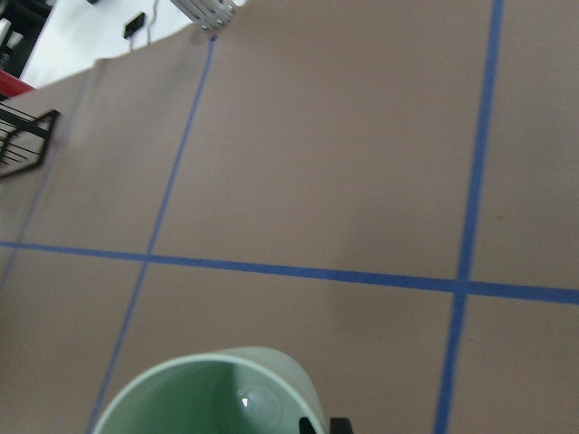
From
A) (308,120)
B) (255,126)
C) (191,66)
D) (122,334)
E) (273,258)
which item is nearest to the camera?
(273,258)

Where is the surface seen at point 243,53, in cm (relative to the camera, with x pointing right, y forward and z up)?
(-5.4, 49.5, 19.2)

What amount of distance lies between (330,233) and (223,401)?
0.159m

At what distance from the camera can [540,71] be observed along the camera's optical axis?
29.9cm

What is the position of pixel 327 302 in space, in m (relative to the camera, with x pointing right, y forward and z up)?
(0.029, 0.319, -0.067)

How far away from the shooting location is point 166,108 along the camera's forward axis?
0.571 metres

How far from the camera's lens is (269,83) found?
0.439 meters

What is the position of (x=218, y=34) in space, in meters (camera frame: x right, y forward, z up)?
(-0.094, 0.549, 0.238)

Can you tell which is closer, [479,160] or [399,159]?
[479,160]

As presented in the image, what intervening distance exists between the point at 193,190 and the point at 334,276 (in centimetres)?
21.0

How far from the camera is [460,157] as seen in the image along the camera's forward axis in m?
0.307

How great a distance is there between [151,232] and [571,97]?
0.428 meters

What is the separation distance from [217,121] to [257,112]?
6.6 cm

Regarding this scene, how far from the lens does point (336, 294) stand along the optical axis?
31.8 cm

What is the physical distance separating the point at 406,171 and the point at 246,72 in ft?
0.803

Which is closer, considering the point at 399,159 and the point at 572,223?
the point at 572,223

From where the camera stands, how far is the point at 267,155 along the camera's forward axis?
0.401m

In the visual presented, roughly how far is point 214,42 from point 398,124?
32.5 cm

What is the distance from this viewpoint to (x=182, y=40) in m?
0.609

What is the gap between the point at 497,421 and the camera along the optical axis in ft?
0.846

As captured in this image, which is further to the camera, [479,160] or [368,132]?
[368,132]

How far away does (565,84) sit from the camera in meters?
0.291

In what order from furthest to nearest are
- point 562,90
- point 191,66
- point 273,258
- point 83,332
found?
point 191,66
point 83,332
point 273,258
point 562,90
